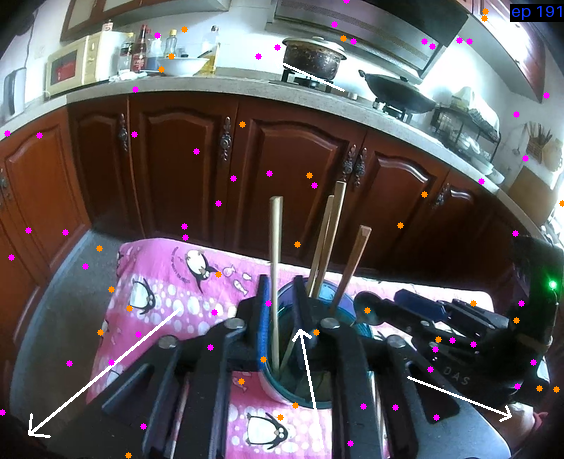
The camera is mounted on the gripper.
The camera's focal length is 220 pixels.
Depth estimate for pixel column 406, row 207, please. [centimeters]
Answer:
I'd say 74.3 cm.
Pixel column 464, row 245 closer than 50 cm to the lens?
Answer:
no
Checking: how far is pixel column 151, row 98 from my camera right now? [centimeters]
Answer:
Its depth is about 50.8 cm.
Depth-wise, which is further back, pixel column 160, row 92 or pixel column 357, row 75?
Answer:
Probably pixel column 357, row 75.
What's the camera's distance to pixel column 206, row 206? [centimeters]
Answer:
I'd say 77.6 cm.
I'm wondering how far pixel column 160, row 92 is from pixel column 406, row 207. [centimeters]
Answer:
It comes to 96.5 cm.
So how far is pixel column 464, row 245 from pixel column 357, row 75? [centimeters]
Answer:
Best guess: 105.4 cm.
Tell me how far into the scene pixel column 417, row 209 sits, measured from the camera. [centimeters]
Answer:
Around 74.5 cm.
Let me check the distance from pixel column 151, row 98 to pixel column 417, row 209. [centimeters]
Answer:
Somewhere around 104.9 cm.
